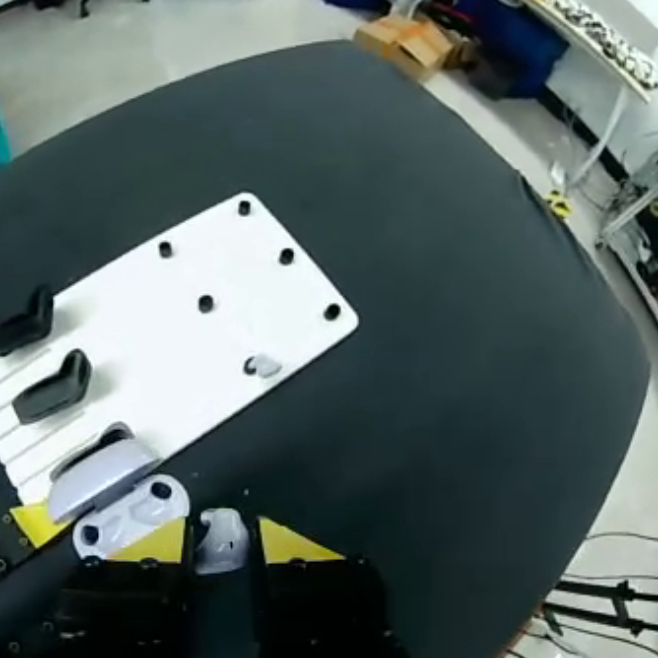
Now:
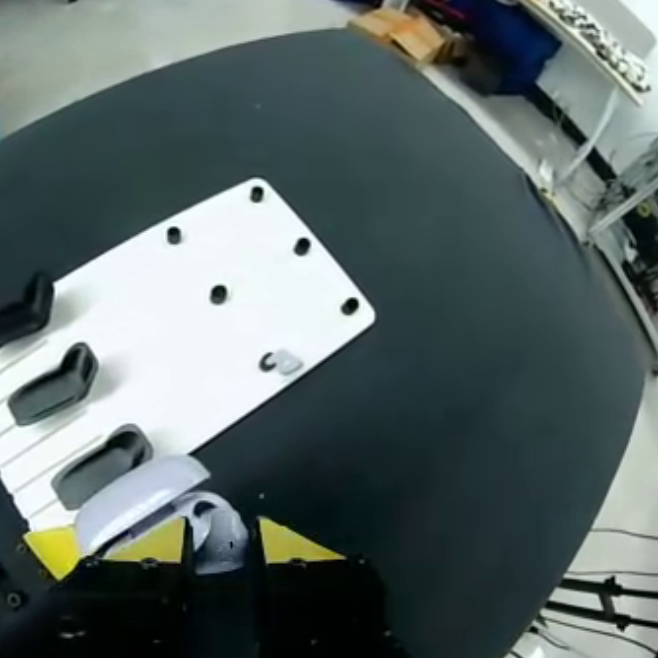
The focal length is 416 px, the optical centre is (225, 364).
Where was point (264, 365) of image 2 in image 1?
[248, 369]
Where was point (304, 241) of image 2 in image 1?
[288, 251]
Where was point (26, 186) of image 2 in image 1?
[32, 205]
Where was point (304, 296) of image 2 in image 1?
[287, 303]
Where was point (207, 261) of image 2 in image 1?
[196, 272]
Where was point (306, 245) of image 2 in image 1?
[290, 255]
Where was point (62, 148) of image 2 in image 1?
[65, 169]
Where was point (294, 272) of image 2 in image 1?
[278, 281]
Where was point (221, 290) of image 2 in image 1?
[208, 300]
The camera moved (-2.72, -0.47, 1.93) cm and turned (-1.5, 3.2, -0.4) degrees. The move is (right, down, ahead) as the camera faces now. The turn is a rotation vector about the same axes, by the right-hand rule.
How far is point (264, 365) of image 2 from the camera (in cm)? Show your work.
Match in image 1: (248, 369)
Lens distortion: small
With the camera's turn undone = (248, 369) rotated by (1.5, -3.2, 0.4) degrees = (225, 358)
Parallax in x = 225 - 264 = -39 px
Pixels from centre = 225 - 225 = 0 px
Depth = (focal length * move right - pixels from centre * move ahead) / parallax = (416 * (-2.72) - 0 * 1.93) / (-39) = (-1131.52 - 0) / (-39) = -1131.52 / (-39) = 29.0 cm
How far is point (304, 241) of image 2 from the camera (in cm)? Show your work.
Match in image 1: (288, 251)
Lens distortion: small
With the camera's turn undone = (288, 251) rotated by (1.5, -3.2, 0.4) degrees = (266, 240)
Parallax in x = 266 - 304 = -38 px
Pixels from centre = 266 - 225 = 41 px
Depth = (focal length * move right - pixels from centre * move ahead) / parallax = (416 * (-2.72) - 41 * 1.93) / (-38) = (-1131.52 - 79.13) / (-38) = -1210.65 / (-38) = 31.9 cm
